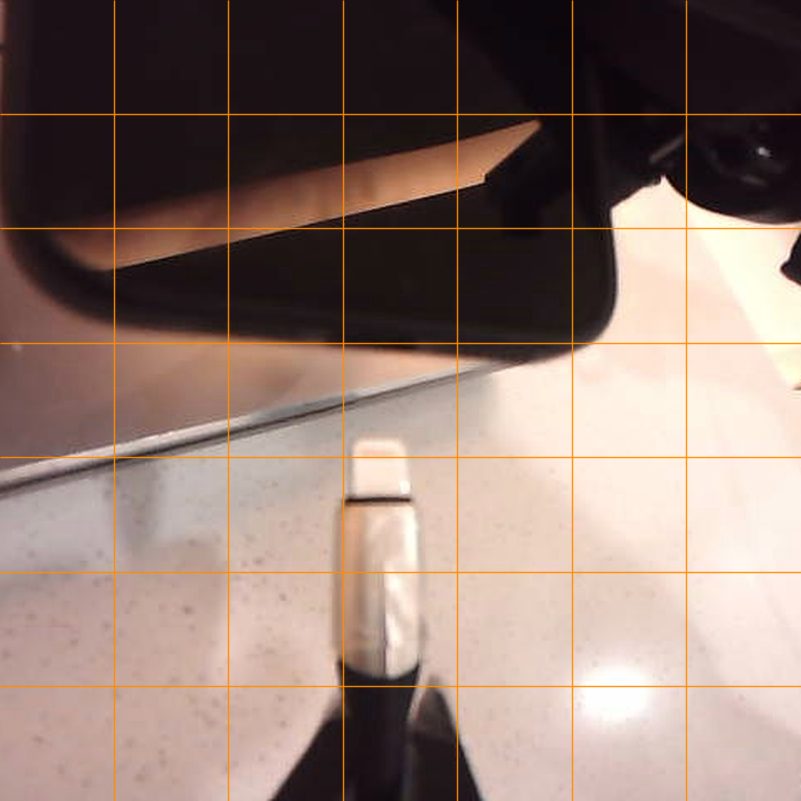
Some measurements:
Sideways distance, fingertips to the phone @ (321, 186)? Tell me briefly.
Should be 9 mm to the left.
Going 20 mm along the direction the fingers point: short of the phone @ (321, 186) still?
Yes
